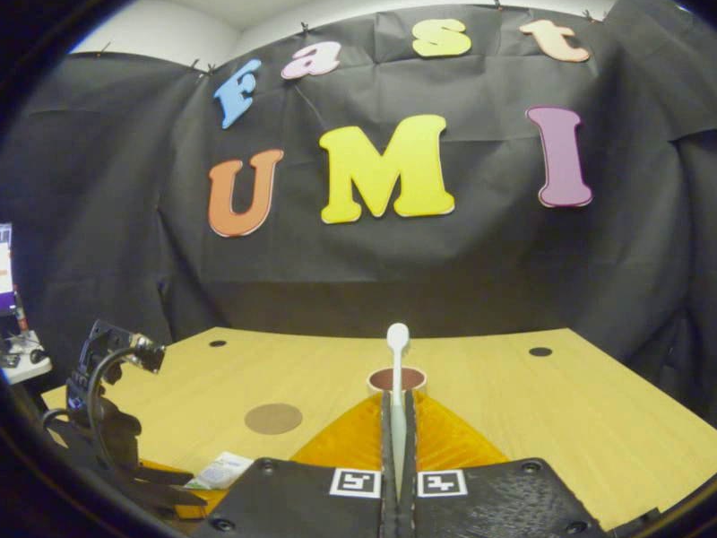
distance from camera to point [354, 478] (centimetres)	6.6
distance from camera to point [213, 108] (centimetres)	88.5
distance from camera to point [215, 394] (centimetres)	43.7
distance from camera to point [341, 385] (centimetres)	48.8
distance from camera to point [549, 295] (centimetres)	60.7
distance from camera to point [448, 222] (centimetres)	66.3
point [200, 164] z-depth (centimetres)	88.8
